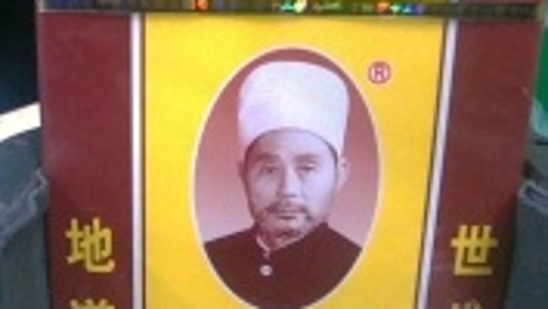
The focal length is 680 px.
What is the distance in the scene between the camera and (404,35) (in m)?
0.079

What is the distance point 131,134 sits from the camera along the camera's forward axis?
0.080 m

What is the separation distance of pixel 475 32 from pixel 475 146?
1.4 centimetres

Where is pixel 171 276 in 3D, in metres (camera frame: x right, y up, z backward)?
(-0.013, -0.016, -0.085)

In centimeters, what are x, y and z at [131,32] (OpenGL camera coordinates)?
(-1.7, 1.4, -7.7)

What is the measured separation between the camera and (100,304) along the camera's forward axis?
0.085 meters

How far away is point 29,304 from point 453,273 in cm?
5.2

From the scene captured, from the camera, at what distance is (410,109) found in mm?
82

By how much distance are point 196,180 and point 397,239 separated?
2.6 centimetres

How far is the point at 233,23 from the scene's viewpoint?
0.077m

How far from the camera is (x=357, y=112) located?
0.082m

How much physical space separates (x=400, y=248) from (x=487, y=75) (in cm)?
2.4

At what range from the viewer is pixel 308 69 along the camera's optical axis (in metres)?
0.080

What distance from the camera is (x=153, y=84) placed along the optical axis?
7.9 centimetres

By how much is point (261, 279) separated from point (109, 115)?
0.093 feet

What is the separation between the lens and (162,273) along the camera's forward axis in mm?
85

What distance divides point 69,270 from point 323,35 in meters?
0.043

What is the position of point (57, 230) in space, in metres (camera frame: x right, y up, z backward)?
(-0.027, -0.010, -0.082)
